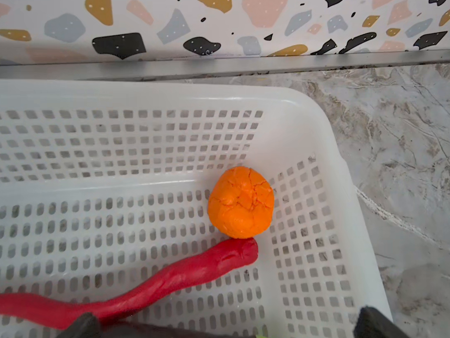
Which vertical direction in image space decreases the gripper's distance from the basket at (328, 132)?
up
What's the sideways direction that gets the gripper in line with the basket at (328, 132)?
right
